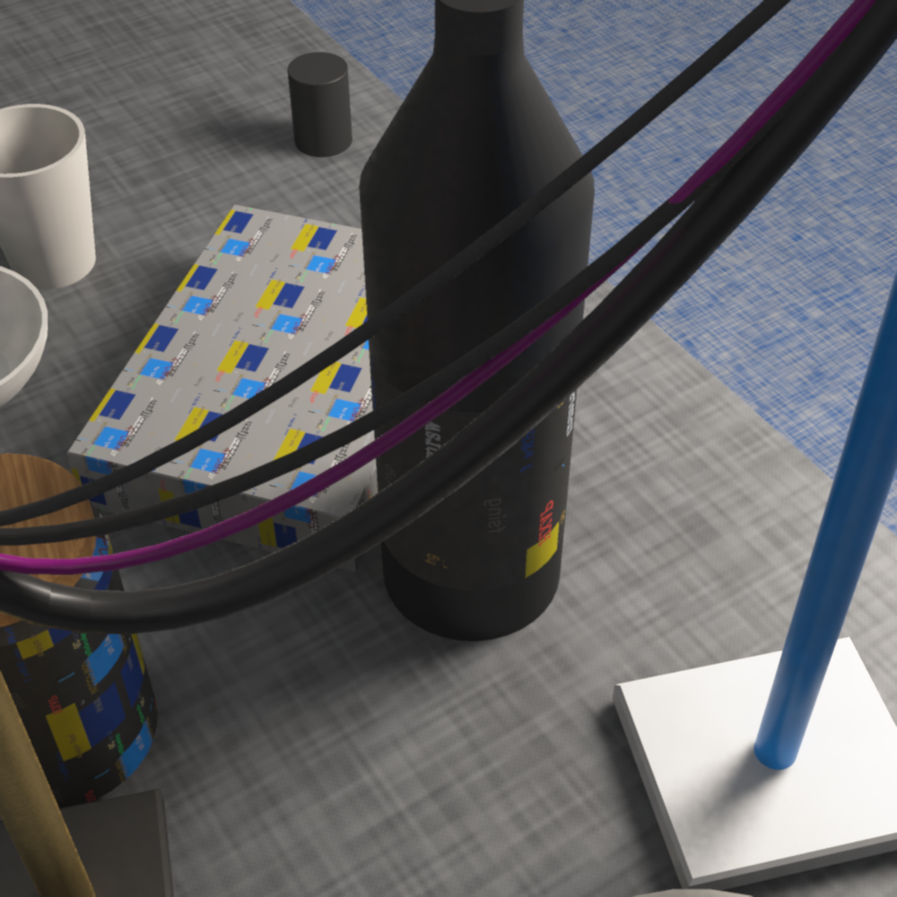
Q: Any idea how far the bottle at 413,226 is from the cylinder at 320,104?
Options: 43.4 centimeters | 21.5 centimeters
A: 43.4 centimeters
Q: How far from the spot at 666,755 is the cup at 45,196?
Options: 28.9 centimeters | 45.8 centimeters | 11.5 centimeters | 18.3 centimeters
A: 45.8 centimeters
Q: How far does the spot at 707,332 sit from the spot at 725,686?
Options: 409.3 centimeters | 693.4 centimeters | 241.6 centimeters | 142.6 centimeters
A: 142.6 centimeters
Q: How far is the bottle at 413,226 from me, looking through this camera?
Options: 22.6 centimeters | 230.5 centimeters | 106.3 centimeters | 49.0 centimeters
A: 49.0 centimeters
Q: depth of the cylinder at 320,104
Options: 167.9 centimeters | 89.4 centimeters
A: 89.4 centimeters
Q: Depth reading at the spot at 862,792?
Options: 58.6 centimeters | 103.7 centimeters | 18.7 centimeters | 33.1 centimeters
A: 58.6 centimeters
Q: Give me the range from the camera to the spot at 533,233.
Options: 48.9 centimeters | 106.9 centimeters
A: 48.9 centimeters
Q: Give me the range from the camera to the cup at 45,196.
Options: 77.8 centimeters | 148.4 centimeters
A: 77.8 centimeters
